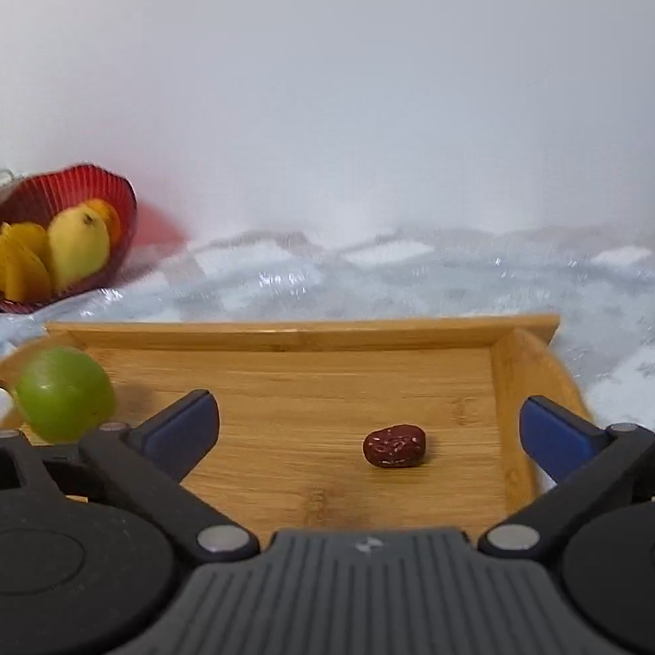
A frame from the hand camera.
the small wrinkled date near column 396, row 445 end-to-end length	1 inch.
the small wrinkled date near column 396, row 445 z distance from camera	8 inches.
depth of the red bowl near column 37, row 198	21 inches.
